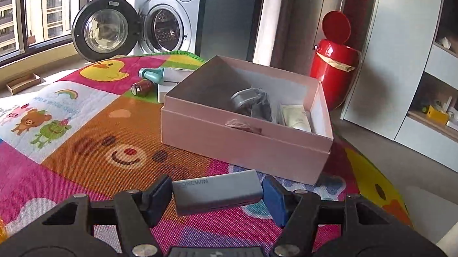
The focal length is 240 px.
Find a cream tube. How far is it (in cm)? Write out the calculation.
Position in the image: (297, 117)
Edge pixels: (282, 119), (308, 119)
Size in pixels = 308 − 282 = 26 px
Actual size ≈ 4.0 cm
Depth = focal length × actual size ÷ size in pixels = 240 × 4.0 ÷ 26 = 36.9 cm
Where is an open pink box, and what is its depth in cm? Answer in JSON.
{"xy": [245, 138], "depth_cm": 26.1}
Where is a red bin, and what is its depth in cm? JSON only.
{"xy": [334, 73], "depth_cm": 107.6}
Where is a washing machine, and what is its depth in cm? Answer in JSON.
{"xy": [168, 15], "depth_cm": 150.9}
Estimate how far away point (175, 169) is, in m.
0.270
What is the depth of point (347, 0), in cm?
134.0
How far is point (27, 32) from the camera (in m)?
1.537
